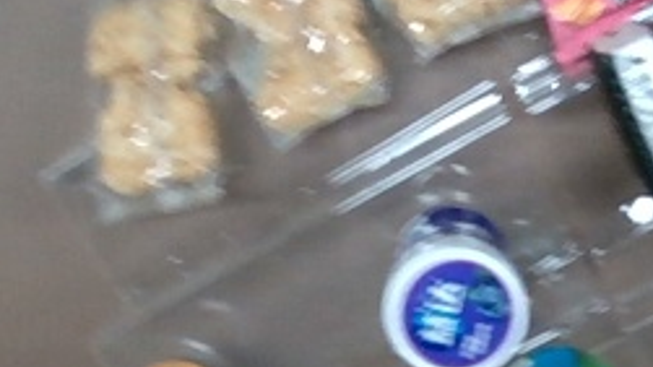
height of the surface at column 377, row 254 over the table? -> 0.000 m
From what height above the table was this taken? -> 0.541 m
